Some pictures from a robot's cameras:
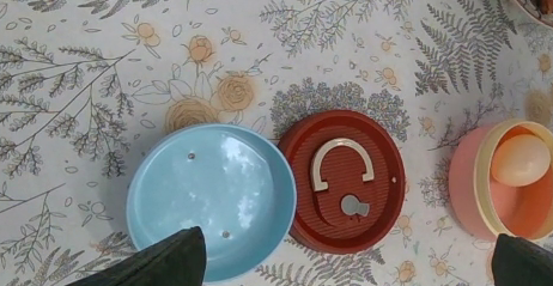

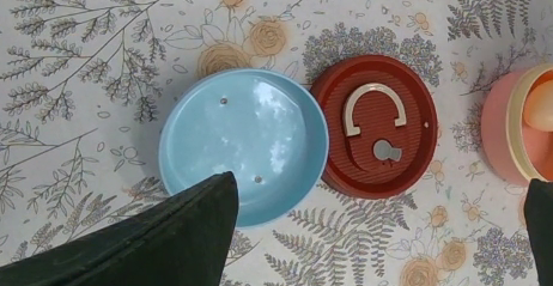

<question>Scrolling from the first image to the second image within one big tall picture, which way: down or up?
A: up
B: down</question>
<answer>B: down</answer>
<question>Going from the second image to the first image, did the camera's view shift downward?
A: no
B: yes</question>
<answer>A: no</answer>
